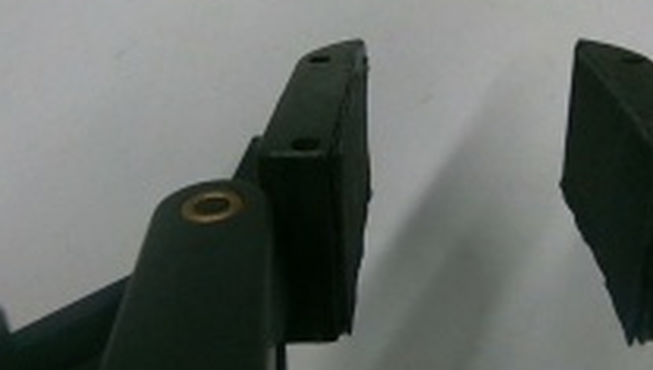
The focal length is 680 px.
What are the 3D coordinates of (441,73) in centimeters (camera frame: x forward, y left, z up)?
(13.7, -2.4, 2.3)

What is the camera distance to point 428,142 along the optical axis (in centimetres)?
13.2

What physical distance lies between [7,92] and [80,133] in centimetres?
1.9

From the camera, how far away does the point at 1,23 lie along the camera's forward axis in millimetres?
152

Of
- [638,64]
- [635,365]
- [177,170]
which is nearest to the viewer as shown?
[638,64]

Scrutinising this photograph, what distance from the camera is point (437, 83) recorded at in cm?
13.6

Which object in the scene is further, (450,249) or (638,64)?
(450,249)

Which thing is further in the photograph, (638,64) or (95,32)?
(95,32)

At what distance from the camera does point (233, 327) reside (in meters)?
0.06

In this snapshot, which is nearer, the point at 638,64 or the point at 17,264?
the point at 638,64

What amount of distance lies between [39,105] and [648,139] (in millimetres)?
117

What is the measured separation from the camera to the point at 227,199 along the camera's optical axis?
81 millimetres

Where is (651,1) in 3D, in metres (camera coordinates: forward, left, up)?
(0.137, -0.070, 0.040)

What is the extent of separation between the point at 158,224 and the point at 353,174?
1.01 inches

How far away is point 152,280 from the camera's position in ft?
0.23

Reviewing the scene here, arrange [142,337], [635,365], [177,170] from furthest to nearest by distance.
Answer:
1. [177,170]
2. [635,365]
3. [142,337]

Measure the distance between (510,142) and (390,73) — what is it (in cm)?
2.8

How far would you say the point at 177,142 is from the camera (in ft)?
0.45

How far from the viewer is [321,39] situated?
0.467 feet

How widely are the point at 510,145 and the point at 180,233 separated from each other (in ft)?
0.25

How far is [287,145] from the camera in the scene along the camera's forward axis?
81 mm

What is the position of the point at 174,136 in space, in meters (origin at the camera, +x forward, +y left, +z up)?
(0.138, 0.029, 0.010)

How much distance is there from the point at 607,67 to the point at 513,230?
1.67 inches
